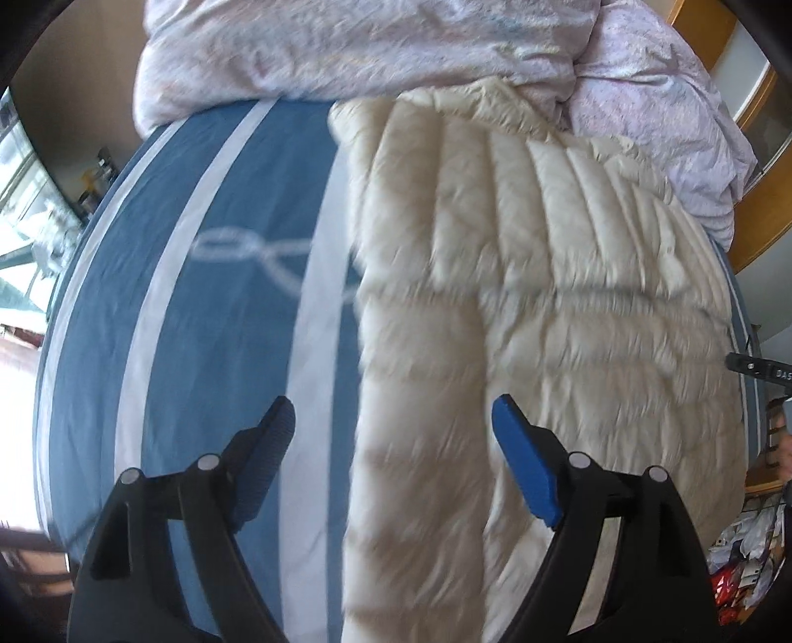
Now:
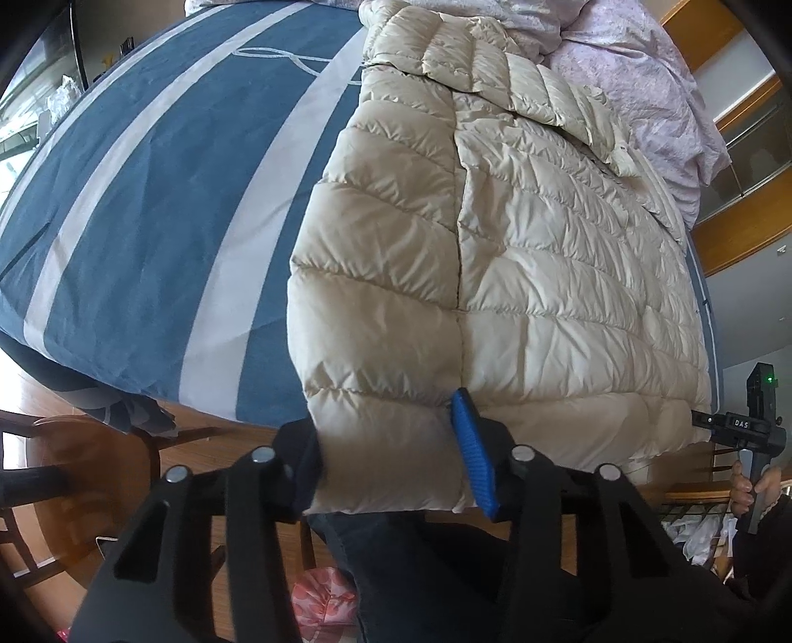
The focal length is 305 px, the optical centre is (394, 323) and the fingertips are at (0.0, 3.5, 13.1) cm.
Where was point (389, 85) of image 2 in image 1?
[396, 338]
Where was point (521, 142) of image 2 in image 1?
[566, 357]
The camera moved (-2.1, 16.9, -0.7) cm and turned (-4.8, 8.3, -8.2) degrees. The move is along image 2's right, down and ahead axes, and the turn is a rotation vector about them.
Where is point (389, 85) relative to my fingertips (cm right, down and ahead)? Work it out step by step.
Match in image 1: (396, 338)
Lens distortion: too large to triangulate
Depth by eye ≈ 17.6 cm
Right of the camera ≈ -0.3 cm
Down from the camera ≈ -17.8 cm
Offset = (right, down, depth) - fingertips = (-0.3, -17.8, 17.6) - (0.0, 3.5, 13.1) = (-0.3, -21.3, 4.5) cm
Between the fingers? no
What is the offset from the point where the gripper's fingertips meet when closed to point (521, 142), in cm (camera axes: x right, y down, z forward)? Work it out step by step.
Match in image 1: (566, 357)
Lens distortion: too large to triangulate
Depth by eye ≈ 20.1 cm
Right of the camera ≈ 10.4 cm
Down from the camera ≈ -14.8 cm
Offset = (right, down, depth) - fingertips = (10.4, -14.8, 20.1) - (0.0, 3.5, 13.1) = (10.4, -18.3, 7.0) cm
Between the fingers? no
